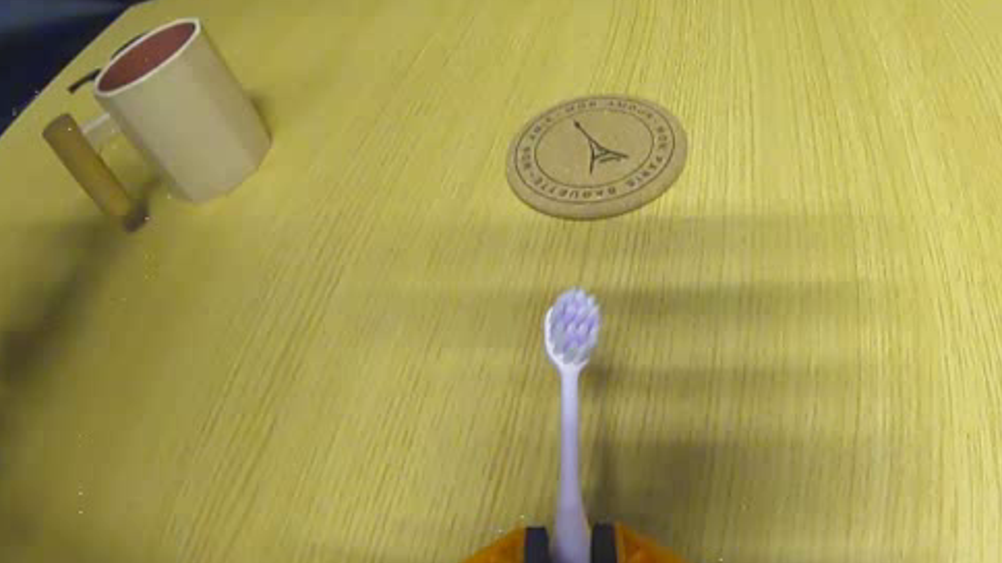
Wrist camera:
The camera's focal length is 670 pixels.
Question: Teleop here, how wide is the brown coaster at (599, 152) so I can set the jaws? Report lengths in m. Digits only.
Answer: 0.092

